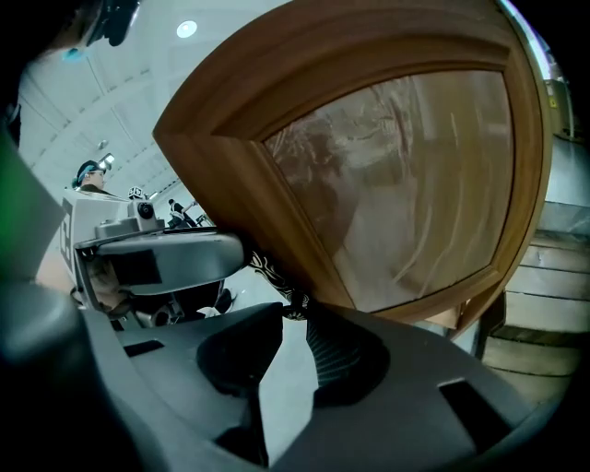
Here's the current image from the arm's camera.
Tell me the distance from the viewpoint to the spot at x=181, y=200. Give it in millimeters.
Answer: 4375 millimeters
